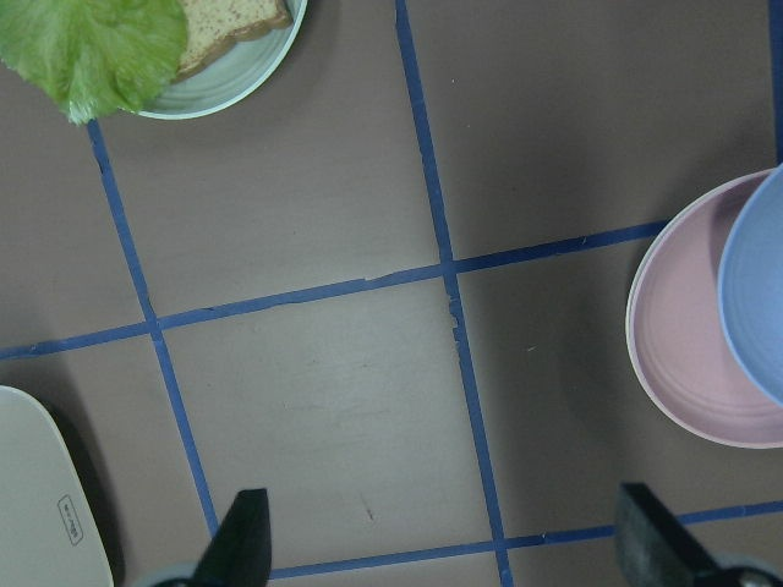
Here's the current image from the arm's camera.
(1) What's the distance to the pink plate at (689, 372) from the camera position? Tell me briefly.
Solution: It's 423 mm away.
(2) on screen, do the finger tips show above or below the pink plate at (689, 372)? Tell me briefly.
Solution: In the picture, the finger tips are below the pink plate at (689, 372).
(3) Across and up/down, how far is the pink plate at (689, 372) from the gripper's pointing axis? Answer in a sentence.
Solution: The gripper should go 205 mm to the right and 30 mm down.
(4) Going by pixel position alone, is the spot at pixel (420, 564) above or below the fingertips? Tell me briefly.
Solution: In the photo, the spot at pixel (420, 564) is below the fingertips.
